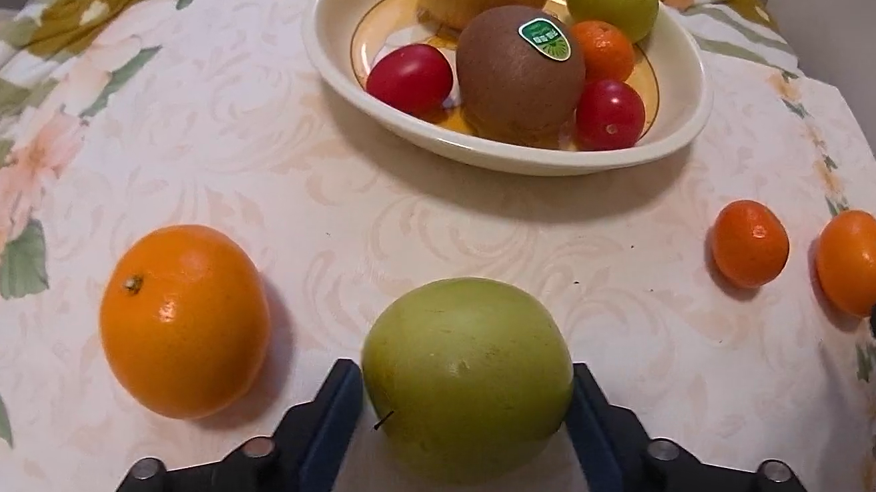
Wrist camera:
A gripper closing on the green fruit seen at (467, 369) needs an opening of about 5.0 centimetres.
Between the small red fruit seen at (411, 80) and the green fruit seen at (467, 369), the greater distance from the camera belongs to the small red fruit.
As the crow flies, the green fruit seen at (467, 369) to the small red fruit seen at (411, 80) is 11.2 centimetres.
